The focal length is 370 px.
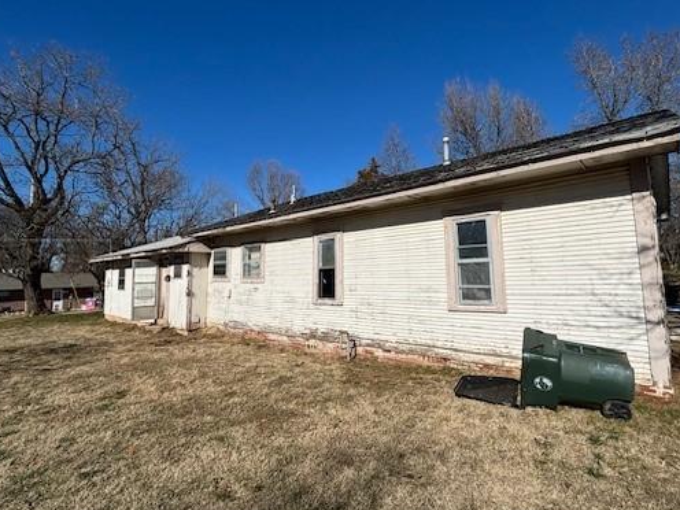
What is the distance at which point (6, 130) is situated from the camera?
67.8 ft

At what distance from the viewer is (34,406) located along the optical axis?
563 centimetres

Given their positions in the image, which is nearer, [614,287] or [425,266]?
[614,287]

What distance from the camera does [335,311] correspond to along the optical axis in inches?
345

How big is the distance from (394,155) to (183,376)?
81.9 feet

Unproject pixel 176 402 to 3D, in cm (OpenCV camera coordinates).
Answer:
(-235, 212, 563)

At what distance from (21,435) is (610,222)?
8.01 m

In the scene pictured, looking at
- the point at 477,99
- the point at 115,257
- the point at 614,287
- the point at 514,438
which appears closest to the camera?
the point at 514,438

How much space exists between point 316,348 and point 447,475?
5.86m

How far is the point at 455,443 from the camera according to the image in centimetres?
397

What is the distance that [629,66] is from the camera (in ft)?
58.5

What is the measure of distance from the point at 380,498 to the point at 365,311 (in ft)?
16.8

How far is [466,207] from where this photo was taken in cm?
667

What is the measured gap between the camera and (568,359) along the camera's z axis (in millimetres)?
4478

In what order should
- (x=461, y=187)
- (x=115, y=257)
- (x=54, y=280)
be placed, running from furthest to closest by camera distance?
(x=54, y=280), (x=115, y=257), (x=461, y=187)

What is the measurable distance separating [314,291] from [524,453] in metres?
6.11

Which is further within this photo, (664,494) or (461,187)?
(461,187)

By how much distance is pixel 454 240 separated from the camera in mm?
6777

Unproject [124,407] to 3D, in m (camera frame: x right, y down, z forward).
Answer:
(-3.00, 2.12, 5.46)

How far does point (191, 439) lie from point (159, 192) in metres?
29.2

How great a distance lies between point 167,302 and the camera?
14.4m

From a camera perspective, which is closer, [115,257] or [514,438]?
[514,438]

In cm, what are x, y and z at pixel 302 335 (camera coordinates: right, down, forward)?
(-91, 196, 941)
